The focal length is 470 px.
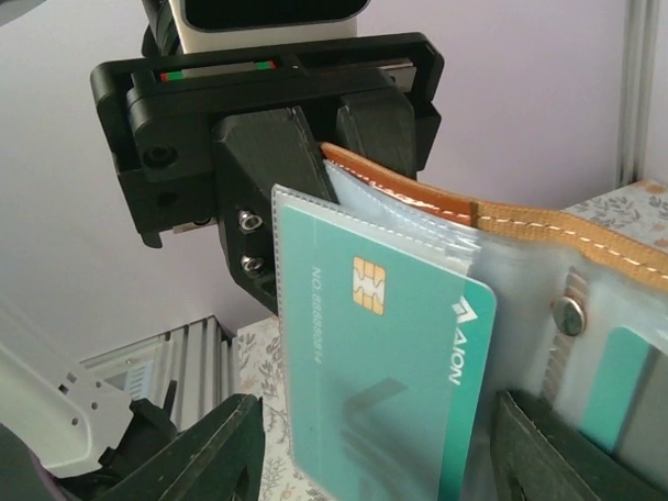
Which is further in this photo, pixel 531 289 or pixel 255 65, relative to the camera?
pixel 255 65

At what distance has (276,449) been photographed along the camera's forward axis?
1.742 feet

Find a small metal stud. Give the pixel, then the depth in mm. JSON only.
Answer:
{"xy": [568, 313], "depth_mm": 71}

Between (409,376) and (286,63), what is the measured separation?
0.09 meters

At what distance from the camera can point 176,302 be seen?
28.94 inches

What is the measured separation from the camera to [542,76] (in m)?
0.65

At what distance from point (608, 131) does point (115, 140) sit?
78.6 centimetres

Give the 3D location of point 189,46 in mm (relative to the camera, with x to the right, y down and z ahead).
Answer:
(-40, -56, 134)

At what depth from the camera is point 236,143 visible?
0.11m

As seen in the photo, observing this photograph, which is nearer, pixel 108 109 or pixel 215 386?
pixel 108 109

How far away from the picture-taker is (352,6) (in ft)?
0.41

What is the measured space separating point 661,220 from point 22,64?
833 millimetres

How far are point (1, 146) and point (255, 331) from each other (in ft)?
1.26

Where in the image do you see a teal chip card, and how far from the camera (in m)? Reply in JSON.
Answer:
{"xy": [389, 313], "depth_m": 0.090}

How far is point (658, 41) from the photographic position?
24.40 inches

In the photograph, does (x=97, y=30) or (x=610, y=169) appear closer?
(x=97, y=30)

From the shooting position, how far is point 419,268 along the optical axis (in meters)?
0.08

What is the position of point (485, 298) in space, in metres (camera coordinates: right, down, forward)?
(0.024, 0.008, 0.074)

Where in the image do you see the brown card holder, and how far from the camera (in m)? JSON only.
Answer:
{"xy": [609, 257], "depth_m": 0.066}

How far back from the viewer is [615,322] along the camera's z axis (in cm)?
6.6
